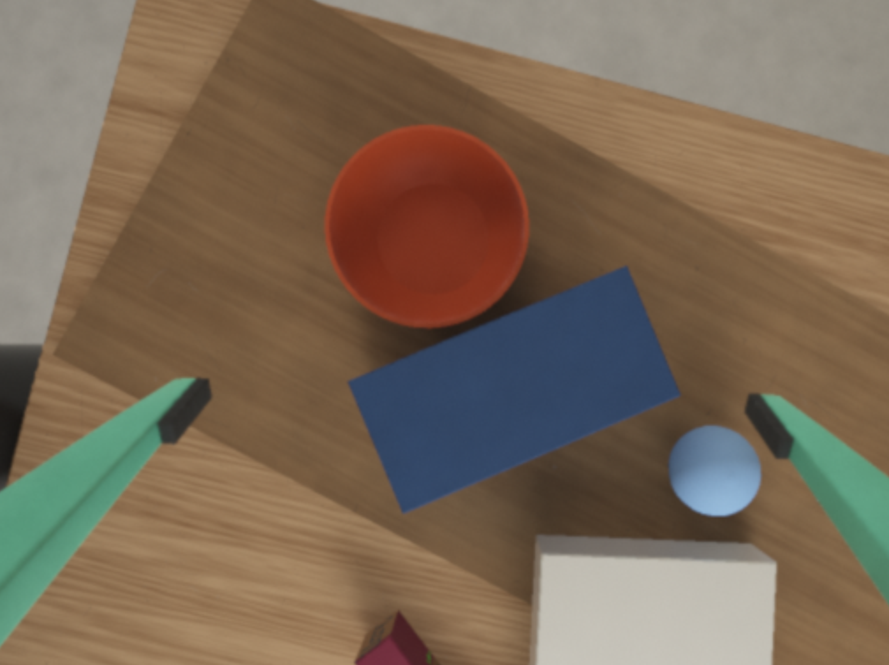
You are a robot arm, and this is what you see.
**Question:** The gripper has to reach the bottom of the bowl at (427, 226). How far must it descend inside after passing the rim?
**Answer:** 34 millimeters

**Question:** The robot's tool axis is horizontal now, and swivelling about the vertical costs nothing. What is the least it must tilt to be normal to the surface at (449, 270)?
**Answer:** 90°

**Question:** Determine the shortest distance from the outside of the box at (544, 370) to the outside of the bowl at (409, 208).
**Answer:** 5 millimeters

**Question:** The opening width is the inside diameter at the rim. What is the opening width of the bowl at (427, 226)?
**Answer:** 88 millimeters

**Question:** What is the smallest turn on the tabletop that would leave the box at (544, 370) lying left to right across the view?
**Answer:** 23°

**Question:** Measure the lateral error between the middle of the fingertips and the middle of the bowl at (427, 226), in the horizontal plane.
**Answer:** 68 millimeters

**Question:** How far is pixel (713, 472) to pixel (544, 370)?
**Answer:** 93 millimeters

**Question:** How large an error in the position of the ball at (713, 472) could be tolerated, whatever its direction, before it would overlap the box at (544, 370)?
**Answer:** 26 millimeters

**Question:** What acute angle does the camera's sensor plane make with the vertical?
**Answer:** 86°

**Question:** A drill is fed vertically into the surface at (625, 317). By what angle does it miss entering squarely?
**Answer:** 0°

